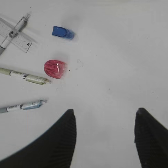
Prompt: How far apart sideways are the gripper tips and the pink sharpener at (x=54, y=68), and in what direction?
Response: left: 10.1 cm

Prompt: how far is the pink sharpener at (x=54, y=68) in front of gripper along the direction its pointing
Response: 24.2 cm

